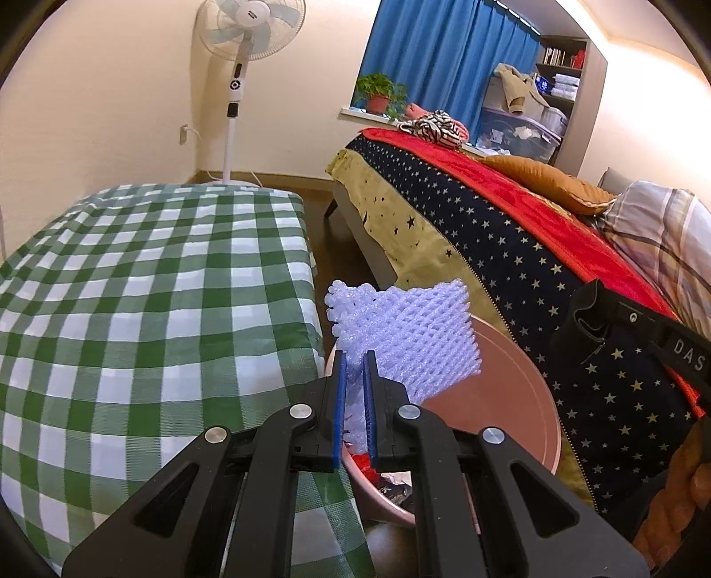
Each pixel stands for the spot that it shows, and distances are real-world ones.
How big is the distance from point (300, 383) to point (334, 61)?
1.504 metres

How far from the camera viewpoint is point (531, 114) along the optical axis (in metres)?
1.612

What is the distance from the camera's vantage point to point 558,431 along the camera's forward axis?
193 millimetres

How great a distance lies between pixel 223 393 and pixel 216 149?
1452 millimetres

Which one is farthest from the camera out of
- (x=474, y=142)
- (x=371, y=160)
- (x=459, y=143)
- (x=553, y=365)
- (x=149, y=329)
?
(x=474, y=142)

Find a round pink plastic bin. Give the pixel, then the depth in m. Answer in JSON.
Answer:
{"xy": [511, 400], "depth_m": 0.275}

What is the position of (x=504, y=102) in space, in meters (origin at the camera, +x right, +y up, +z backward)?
(1.225, 1.535, -1.601)

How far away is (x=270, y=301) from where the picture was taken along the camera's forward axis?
23.9cm

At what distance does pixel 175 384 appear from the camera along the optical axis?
0.155 metres

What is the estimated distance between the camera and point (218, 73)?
0.913 meters

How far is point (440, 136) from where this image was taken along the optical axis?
2.535 feet

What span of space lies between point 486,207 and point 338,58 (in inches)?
51.01

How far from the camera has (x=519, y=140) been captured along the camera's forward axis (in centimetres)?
163.7

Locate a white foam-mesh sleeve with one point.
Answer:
(413, 334)

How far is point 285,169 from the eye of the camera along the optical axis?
4.516 ft

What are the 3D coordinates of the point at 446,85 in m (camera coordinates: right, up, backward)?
(0.756, 1.691, -1.695)

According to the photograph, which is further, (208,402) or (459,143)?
(459,143)

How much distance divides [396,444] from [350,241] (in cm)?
110.6

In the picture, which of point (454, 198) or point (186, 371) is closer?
point (186, 371)
